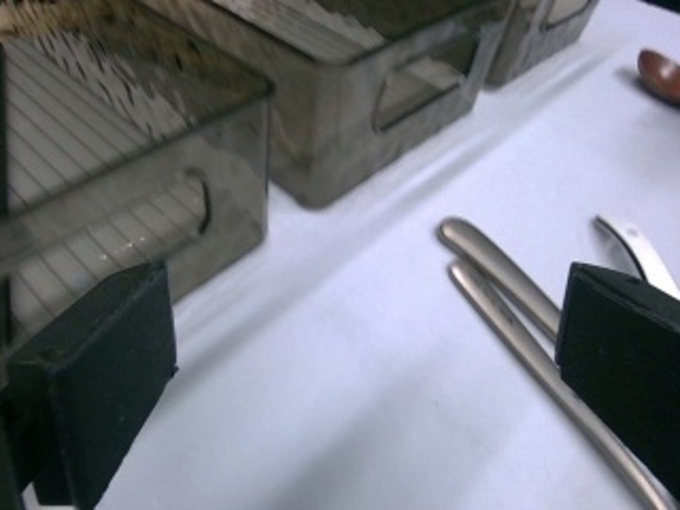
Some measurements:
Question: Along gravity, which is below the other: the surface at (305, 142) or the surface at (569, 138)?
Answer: surface at (569, 138)

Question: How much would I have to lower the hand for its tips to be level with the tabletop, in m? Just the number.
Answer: 0.071

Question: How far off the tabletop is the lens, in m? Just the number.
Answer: 0.160

